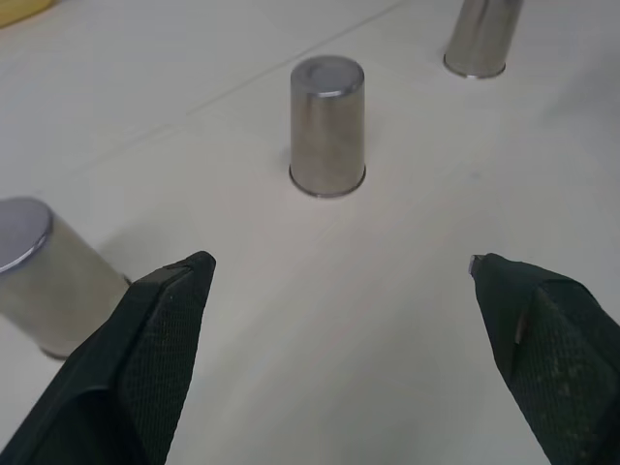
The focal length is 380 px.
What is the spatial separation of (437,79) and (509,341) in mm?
328

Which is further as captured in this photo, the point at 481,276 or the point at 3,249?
the point at 3,249

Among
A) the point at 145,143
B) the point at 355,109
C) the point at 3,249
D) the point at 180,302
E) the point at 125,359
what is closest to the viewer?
the point at 125,359

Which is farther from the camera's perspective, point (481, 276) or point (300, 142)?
point (300, 142)

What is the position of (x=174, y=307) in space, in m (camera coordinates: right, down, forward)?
(-0.027, 0.015, 0.075)

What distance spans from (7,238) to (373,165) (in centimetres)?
22.6

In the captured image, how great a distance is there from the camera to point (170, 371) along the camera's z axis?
0.236 ft

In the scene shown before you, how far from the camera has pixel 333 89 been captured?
222 millimetres

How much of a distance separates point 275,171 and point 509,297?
229mm

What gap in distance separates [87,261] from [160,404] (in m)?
0.150

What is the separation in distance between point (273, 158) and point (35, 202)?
6.55 inches

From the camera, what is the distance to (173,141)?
12.34 inches

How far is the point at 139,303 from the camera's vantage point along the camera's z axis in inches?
2.72

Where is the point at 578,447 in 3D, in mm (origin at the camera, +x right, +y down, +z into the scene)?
(44, 35, 62)

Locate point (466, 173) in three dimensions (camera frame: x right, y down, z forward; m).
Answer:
(0.114, -0.044, 0.278)

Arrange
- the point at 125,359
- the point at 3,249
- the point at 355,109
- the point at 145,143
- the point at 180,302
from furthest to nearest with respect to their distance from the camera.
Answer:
the point at 145,143
the point at 355,109
the point at 3,249
the point at 180,302
the point at 125,359

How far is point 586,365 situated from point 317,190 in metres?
0.218

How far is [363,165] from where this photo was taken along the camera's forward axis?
279mm

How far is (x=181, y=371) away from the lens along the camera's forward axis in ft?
0.255

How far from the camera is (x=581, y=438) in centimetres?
6.2

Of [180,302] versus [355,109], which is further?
[355,109]

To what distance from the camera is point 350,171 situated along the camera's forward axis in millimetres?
267

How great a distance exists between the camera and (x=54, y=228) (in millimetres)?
168
